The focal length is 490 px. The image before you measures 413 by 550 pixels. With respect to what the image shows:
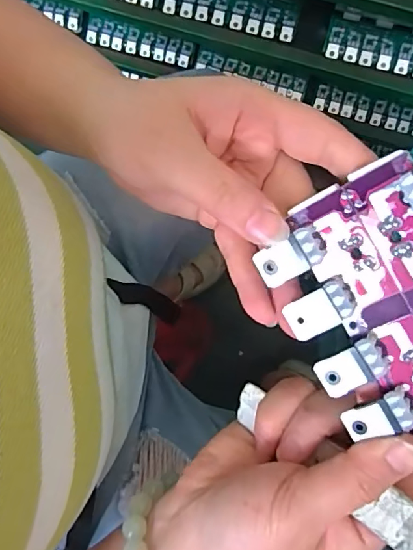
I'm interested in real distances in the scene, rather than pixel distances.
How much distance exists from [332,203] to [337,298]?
3.7cm

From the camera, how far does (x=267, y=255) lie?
0.649 feet

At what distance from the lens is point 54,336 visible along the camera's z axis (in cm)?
24.1

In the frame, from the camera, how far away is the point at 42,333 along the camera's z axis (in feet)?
0.774

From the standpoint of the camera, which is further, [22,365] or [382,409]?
[22,365]

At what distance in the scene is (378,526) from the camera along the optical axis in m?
0.207

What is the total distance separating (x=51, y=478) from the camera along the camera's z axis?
232 mm

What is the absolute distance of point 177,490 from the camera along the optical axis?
24.5cm

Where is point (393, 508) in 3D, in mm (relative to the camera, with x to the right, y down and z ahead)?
(78, 96, 204)

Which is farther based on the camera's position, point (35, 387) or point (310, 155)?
point (35, 387)

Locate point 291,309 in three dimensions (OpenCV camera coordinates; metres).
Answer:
(0.036, 0.014, 0.200)

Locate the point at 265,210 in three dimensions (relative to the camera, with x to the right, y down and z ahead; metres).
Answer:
(0.024, -0.026, 0.194)

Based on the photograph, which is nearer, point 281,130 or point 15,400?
point 281,130

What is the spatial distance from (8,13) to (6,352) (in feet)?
0.685

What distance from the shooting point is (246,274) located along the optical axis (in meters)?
0.217

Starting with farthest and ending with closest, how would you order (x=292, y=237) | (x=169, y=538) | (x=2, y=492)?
(x=169, y=538) > (x=2, y=492) > (x=292, y=237)

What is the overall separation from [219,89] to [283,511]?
17.4 cm

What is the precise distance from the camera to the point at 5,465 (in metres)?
0.215

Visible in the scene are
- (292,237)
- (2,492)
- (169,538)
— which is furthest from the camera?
(169,538)

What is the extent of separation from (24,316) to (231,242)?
0.327ft

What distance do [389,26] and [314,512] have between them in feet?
2.008

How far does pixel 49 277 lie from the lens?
24.1 cm

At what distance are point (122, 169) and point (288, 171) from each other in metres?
0.074
